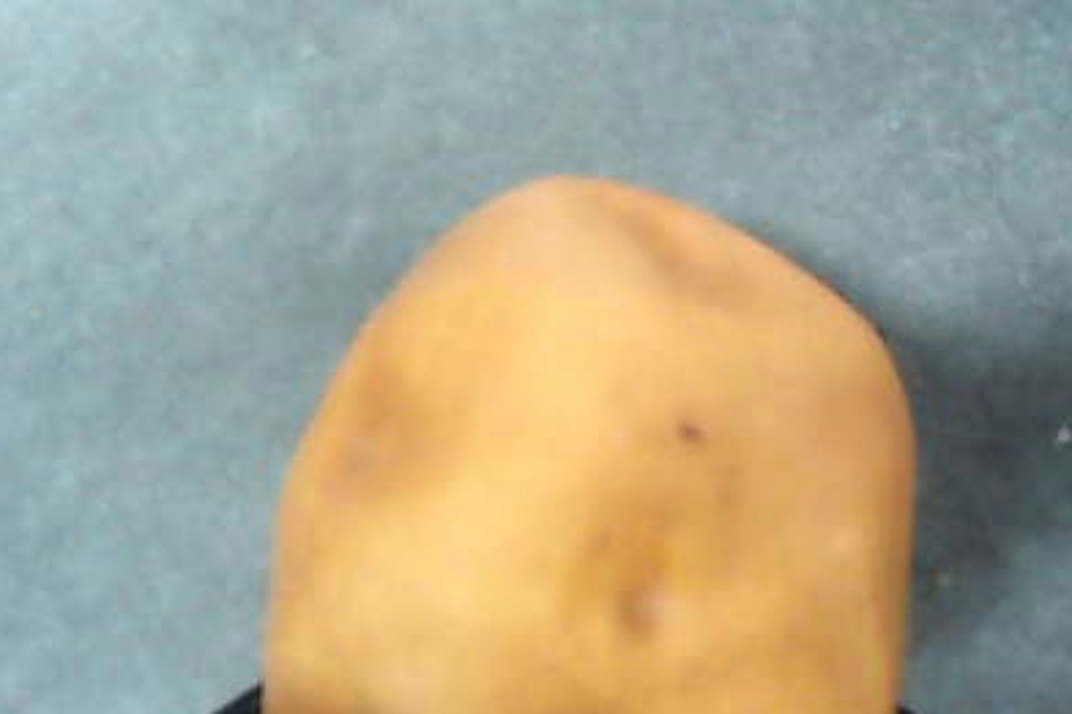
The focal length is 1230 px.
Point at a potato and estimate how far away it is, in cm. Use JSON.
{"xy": [583, 644], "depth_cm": 9.2}
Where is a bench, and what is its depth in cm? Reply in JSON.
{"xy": [9, 154], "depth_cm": 16.4}
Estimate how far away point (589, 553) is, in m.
0.093
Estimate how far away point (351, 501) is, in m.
0.099
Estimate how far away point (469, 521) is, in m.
0.093
